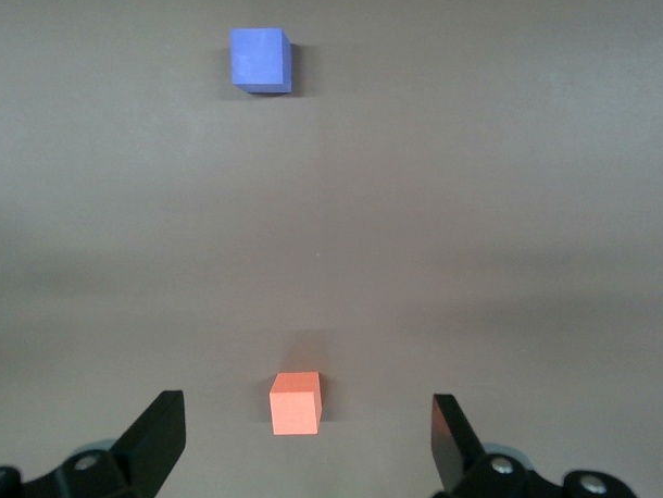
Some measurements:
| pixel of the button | No button in this image |
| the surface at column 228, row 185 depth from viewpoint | 57.3 cm |
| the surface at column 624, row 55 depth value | 50.9 cm |
